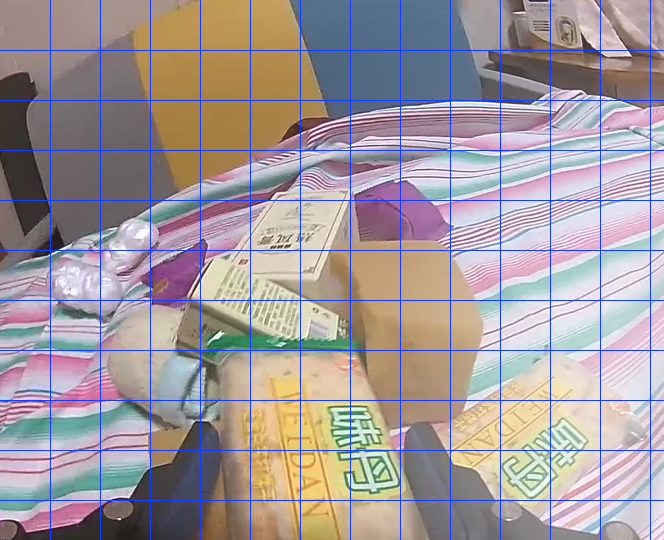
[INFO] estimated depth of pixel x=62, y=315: 0.305 meters.
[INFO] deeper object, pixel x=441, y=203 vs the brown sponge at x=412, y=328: Pixel x=441, y=203.
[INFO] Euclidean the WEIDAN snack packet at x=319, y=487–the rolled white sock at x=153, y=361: 0.110 meters.
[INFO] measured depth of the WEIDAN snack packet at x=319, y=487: 0.091 meters.
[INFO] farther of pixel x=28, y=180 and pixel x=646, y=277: Pixel x=28, y=180.
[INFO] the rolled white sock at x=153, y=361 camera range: 0.167 meters.
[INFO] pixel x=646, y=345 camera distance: 0.149 meters.
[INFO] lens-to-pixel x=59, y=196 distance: 0.892 meters.
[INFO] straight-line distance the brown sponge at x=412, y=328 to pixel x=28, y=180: 1.253 meters.
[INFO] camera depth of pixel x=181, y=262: 0.264 meters.
